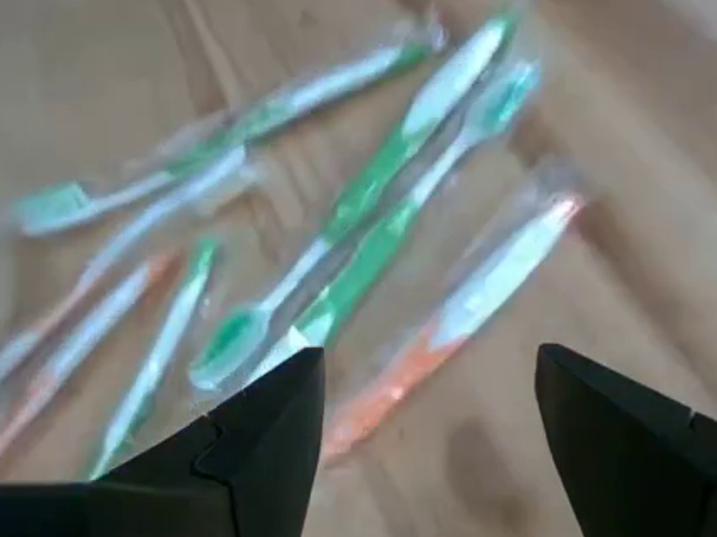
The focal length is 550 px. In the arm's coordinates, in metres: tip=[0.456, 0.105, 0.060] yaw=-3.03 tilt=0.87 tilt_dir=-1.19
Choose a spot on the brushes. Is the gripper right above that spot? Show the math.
Brushes: pixel (343, 222)
Going straight down, the gripper lands at: (484, 424)
Error right in the image ≈ -0.045 m
Error up in the image ≈ 0.074 m
Image right, in the arm's axes = (cos(yaw), sin(yaw)) = (cos(-3.03), sin(-3.03)) = (-0.994, -0.111)
Image up, in the arm's axes = (-sin(yaw), cos(yaw)) = (0.111, -0.994)
Move = error right * image right + error up * image up = -0.045 * (-0.994, -0.111) + 0.074 * (0.111, -0.994) = (0.053, -0.069) m
New position = tip + move = (0.456, 0.105) + (0.053, -0.069) = (0.509, 0.036) m
Length of the move = sqrt(0.053^2 + (-0.069)^2) = 0.087 m
Lined up (within 0.02 m)? 0.087 >= 0.02, so no
